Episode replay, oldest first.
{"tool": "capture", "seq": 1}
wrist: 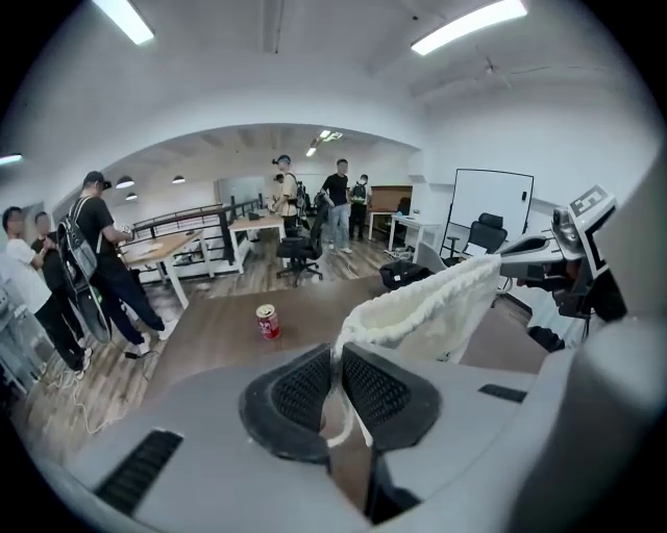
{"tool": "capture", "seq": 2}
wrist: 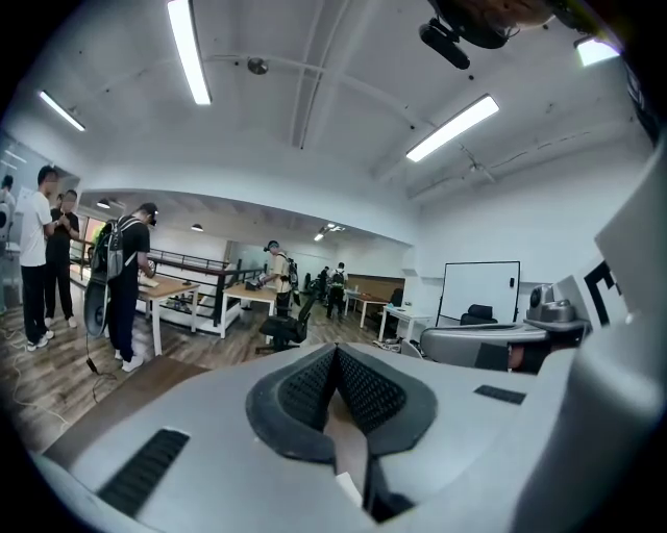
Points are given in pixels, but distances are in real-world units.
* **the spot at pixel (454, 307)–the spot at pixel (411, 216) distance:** 7 ft
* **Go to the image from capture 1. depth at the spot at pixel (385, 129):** 7 ft
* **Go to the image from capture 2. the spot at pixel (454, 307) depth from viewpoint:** 7 ft
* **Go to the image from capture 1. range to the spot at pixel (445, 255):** 9 ft
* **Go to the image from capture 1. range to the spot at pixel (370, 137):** 7 ft
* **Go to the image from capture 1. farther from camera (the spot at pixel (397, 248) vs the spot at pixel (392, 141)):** the spot at pixel (397, 248)
